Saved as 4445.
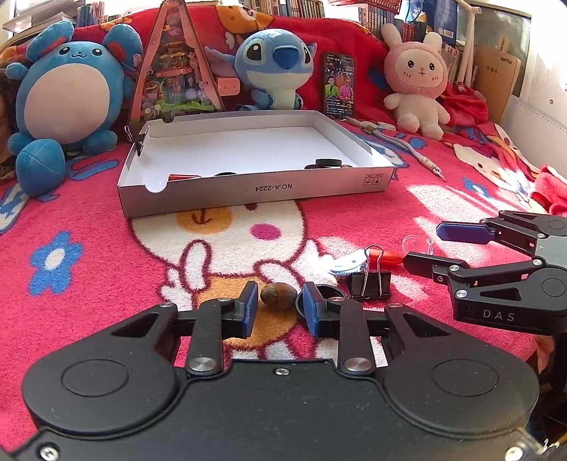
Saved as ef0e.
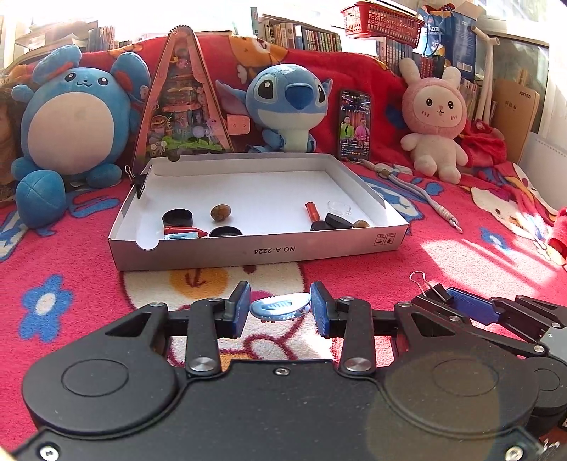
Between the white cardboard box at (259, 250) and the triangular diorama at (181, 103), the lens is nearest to the white cardboard box.
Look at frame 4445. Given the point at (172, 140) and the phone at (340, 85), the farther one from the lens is the phone at (340, 85).
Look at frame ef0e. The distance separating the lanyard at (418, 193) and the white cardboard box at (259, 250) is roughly 12.9 in.
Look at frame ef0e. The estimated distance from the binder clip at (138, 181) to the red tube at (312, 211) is 8.5 in.
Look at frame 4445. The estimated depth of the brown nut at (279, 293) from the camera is 6.4 in.
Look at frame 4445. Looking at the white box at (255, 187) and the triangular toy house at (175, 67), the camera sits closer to the white box.
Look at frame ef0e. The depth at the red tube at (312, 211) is 12.4 in.
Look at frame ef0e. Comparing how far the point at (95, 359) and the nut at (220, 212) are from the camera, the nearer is the point at (95, 359).
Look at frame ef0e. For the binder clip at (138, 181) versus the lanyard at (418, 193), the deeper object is the lanyard.
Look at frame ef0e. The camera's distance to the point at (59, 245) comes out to 8.4 in.
